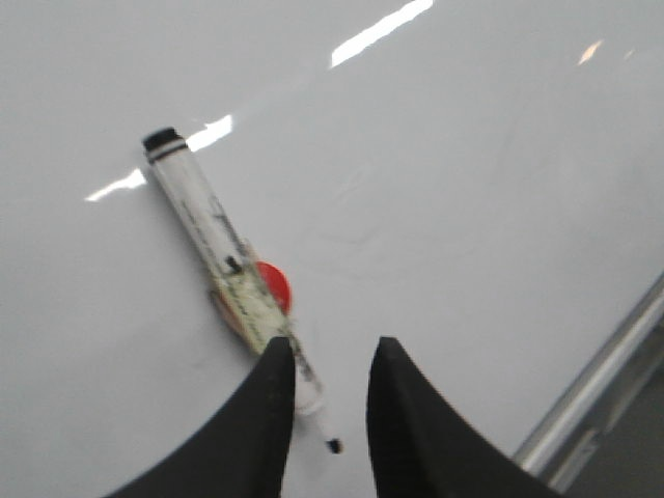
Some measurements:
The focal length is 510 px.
Side offset from my fingertips to the marker? In millimeters, please. Digits only. Count left as positive. +31
please estimate depth for the marker
In millimeters, please. Digits only. 186
